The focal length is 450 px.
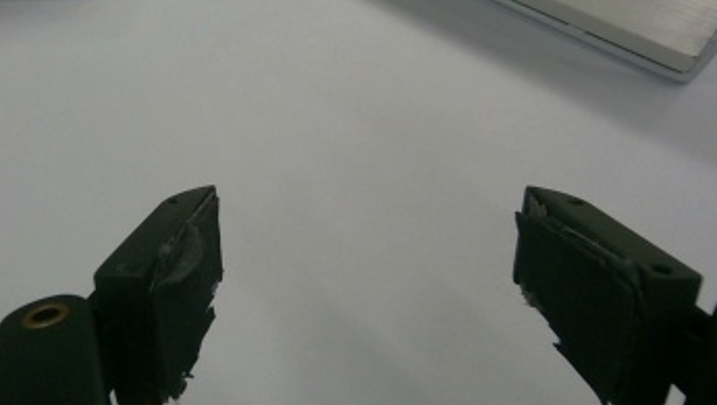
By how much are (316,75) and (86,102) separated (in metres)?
0.12

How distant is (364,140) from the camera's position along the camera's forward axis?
0.717 feet

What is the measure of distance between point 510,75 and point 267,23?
0.14 meters

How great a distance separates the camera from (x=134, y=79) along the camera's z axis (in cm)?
24.1

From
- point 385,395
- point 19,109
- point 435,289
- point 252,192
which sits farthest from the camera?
point 19,109

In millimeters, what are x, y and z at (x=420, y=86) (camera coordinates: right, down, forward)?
(32, -61, 236)

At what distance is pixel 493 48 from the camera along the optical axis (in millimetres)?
249

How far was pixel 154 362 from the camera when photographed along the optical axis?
0.07 m

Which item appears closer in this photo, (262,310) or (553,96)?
(262,310)

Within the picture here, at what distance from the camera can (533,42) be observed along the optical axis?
251 mm

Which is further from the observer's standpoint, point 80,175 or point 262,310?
point 80,175

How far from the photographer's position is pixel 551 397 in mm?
161

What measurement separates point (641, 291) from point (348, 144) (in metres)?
0.16

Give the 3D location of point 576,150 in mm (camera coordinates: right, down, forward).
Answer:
(101, -24, 215)

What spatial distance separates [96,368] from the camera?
0.06 meters

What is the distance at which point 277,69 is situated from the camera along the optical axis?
0.800 feet

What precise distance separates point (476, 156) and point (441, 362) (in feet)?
0.31

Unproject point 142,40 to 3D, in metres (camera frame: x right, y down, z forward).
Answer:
(-0.129, -0.097, 0.258)

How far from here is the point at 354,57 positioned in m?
0.25

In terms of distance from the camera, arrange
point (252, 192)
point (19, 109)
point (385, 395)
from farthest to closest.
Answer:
point (19, 109) → point (252, 192) → point (385, 395)

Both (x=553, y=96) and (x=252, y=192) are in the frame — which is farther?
(x=553, y=96)

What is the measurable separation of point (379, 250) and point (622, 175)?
0.377 ft
